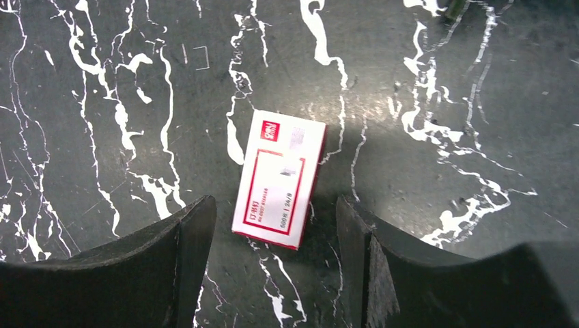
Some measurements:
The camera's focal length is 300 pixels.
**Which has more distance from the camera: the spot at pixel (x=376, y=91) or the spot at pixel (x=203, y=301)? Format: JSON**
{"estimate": "spot at pixel (x=203, y=301)"}

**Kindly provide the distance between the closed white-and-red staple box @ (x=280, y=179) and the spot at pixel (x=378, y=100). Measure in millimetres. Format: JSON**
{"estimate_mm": 67}

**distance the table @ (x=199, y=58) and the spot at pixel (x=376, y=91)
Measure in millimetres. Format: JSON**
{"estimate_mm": 102}

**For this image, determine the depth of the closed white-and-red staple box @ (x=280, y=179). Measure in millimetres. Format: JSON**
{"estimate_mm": 160}

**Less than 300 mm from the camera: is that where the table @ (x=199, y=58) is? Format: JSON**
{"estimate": true}

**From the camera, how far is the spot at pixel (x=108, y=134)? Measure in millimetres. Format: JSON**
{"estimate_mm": 184}

